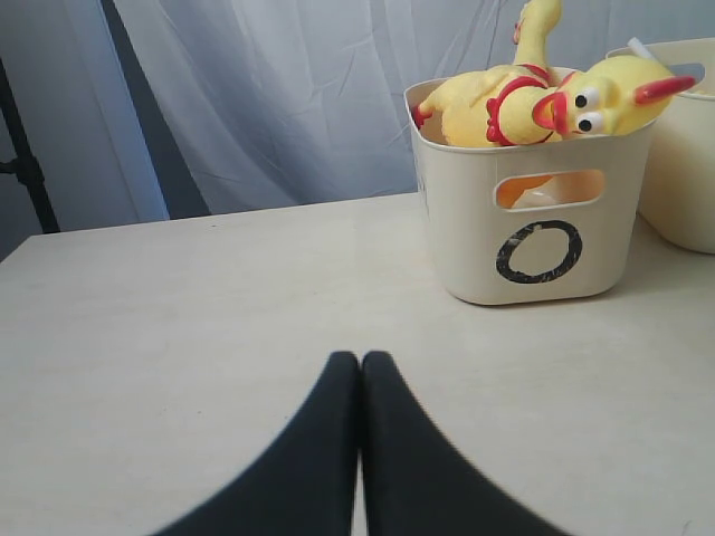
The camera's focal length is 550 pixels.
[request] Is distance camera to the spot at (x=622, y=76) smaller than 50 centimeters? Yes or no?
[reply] Yes.
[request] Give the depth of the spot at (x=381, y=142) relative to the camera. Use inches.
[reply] 33.1
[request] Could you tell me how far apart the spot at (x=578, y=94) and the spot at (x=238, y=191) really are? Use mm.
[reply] 795
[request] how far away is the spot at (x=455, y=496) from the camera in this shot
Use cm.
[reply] 6.7
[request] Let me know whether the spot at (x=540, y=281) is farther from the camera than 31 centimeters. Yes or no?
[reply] Yes.
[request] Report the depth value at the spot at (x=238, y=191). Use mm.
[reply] 987
